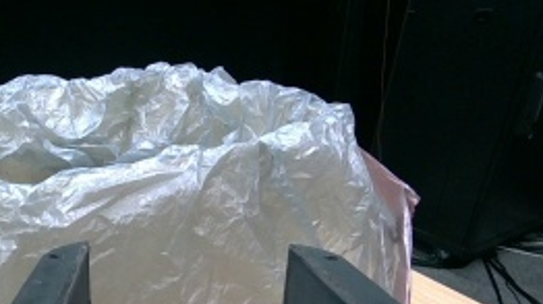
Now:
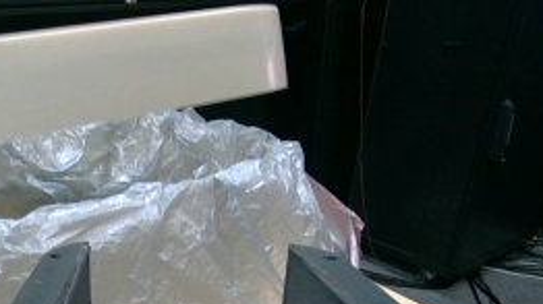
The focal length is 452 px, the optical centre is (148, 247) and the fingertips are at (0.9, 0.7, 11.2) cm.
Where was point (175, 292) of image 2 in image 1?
[210, 272]
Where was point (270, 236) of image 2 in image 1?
[318, 210]
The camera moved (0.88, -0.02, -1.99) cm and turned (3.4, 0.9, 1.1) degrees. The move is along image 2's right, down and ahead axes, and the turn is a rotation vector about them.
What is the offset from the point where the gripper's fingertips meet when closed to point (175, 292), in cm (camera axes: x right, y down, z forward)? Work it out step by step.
Match in image 1: (210, 272)
Lens distortion: small
Corrected for the turn = (210, 272) rotated by (-3.4, -0.9, -1.1) degrees = (204, 298)
Disparity in x = 204 - 175 = 29 px
Pixels from centre = 204 - 148 = 56 px
Depth = (focal length * move right - pixels from centre * move ahead) / disparity = (452 * 0.88 - 56 * (-1.99)) / 29 = (397.76 - (-111.44)) / 29 = 509.2 / 29 = 17.6 cm
Right of the camera = (x - centre x) * depth / focal length = (175 - 148) * 17.6 / 452 = 1.1 cm
Down from the camera = (y - centre y) * depth / focal length = (292 - 247) * 17.6 / 452 = 1.8 cm
From the fingertips = (right, down, depth) - fingertips = (1.1, 1.8, 17.6) - (0.9, 0.7, 11.2) = (0.2, 1.1, 6.4) cm
Is that point where the fingertips would close? no
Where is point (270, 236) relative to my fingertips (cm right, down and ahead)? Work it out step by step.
Match in image 1: (318, 210)
Lens distortion: small
Corrected for the turn = (318, 210) rotated by (-3.4, -0.9, -1.1) degrees = (309, 234)
Disparity in x = 309 - 270 = 39 px
Pixels from centre = 309 - 148 = 161 px
Depth = (focal length * move right - pixels from centre * move ahead) / disparity = (452 * 0.88 - 161 * (-1.99)) / 39 = (397.76 - (-320.39)) / 39 = 718.15 / 39 = 18.4 cm
Right of the camera = (x - centre x) * depth / focal length = (270 - 148) * 18.4 / 452 = 5.0 cm
Down from the camera = (y - centre y) * depth / focal length = (236 - 247) * 18.4 / 452 = -0.4 cm
From the fingertips = (right, down, depth) - fingertips = (5.0, -0.4, 18.4) - (0.9, 0.7, 11.2) = (4.1, -1.1, 7.2) cm
Is that point where the fingertips would close? no
